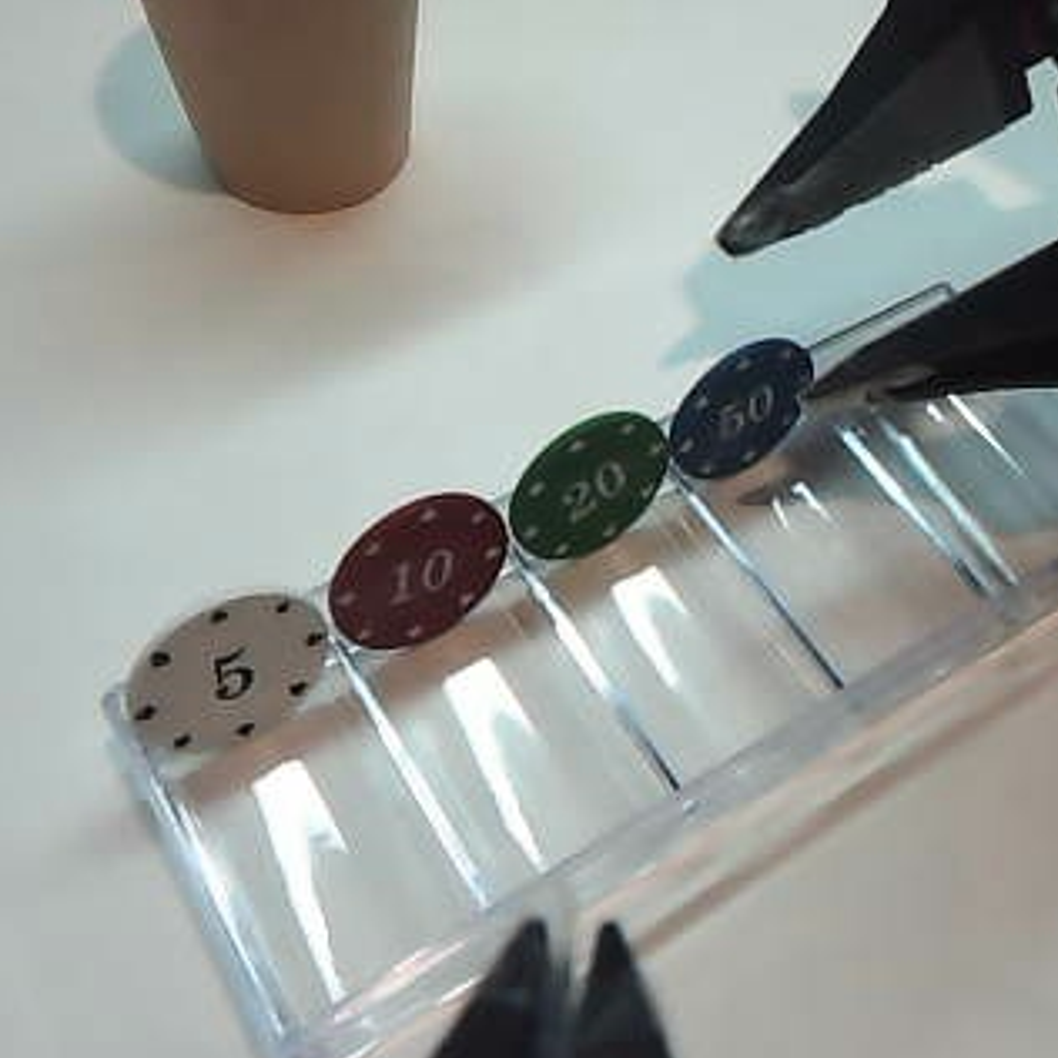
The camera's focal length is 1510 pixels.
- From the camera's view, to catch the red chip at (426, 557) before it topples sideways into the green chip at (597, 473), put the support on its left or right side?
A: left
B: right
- B
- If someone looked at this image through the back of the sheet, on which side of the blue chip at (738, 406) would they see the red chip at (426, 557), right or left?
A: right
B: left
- A
